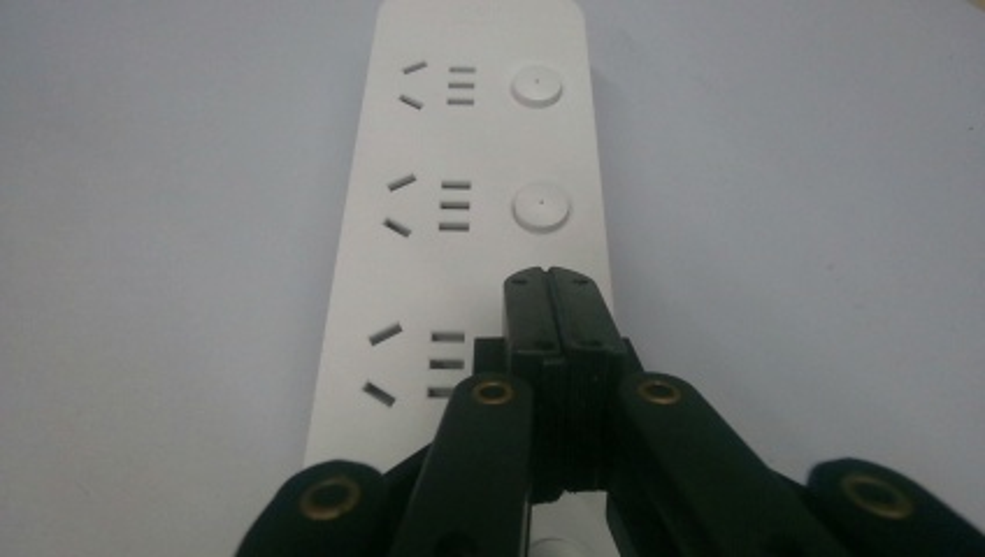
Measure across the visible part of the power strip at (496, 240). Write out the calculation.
True span ≈ 6.7 cm
Edge pixels: (345, 217), (607, 258)
Span in pixels = √((607 - 345)² + (258 - 217)²) = 265 px
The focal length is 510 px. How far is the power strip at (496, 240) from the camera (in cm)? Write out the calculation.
Depth = focal length × true span / span in pixels = 510 × 6.7 / 265 = 12.9 cm
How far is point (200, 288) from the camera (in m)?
0.152
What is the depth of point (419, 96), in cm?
14.7
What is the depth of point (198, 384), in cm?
14.0
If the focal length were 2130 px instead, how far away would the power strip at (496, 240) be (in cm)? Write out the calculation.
Depth = focal length × true span / span in pixels = 2130 × 6.7 / 265 = 53.9 cm
